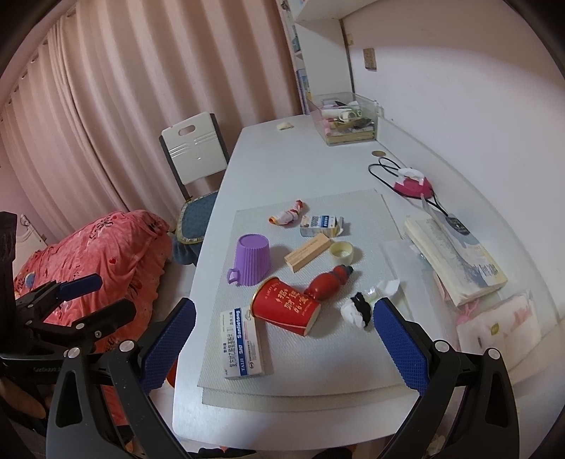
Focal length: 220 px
which nearer point (208, 241) vs point (405, 398): point (405, 398)
3D distance between the red cup @ (288, 308) and point (216, 331) (centimeters): 14.3
farther one between the red cup @ (288, 308) and point (216, 331): point (216, 331)
further back: point (377, 83) or point (232, 135): point (232, 135)
point (223, 173) z-depth (centimeters): 142.6
point (99, 233) distance from viewpoint (centimeters): 105.2
